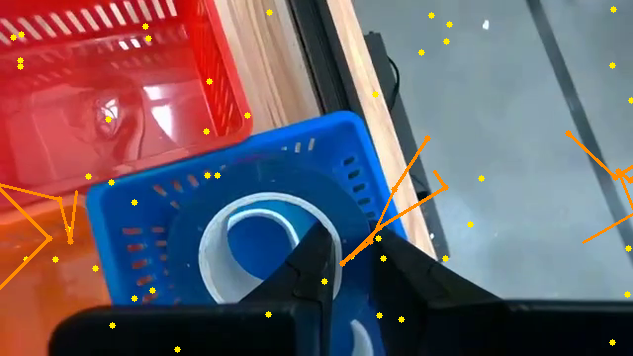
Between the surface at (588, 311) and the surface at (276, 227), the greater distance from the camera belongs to the surface at (276, 227).
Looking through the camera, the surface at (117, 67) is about 7 inches away.
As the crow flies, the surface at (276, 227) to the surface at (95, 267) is 5 inches.
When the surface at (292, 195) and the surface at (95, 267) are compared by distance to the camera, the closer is the surface at (292, 195).
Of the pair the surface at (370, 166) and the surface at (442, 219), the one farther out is the surface at (442, 219).
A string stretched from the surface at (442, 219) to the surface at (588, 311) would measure 45 inches.
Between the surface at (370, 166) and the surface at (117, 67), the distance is 6 inches.
